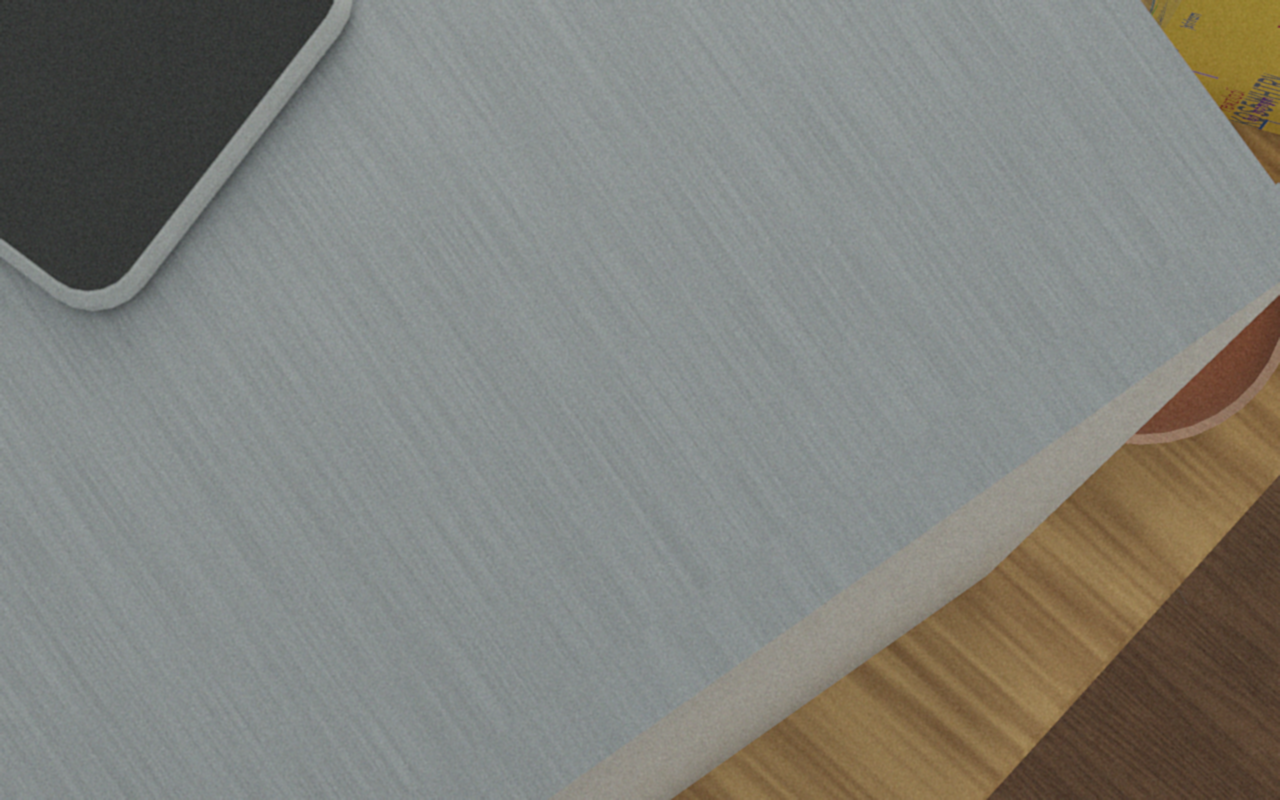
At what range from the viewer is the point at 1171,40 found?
48.76 inches

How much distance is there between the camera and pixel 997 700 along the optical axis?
4.273 ft

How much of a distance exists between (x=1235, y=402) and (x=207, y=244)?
66.8cm

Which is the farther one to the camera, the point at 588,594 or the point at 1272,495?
the point at 1272,495

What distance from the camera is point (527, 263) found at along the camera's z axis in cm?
65.0

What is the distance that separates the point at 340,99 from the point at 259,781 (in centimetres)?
10.7

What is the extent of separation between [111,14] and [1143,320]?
0.546 ft

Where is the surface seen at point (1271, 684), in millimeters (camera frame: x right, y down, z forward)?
(316, 143, 2097)

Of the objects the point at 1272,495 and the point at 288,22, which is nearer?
the point at 288,22

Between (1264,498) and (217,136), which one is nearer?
(217,136)

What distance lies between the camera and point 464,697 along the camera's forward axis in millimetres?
642

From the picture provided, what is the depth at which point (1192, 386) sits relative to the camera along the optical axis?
1302 millimetres

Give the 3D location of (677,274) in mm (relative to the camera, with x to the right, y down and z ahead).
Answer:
(6, -19, 650)

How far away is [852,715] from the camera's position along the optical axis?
1302mm

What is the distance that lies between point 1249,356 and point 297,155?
684 mm

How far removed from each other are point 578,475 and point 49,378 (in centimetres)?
8.3

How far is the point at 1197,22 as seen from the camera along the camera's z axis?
1.21m

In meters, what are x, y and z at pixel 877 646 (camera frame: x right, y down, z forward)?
(0.069, 0.071, 1.212)

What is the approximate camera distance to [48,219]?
0.64 meters

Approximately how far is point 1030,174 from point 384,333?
0.10 m

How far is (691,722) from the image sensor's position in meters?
0.75
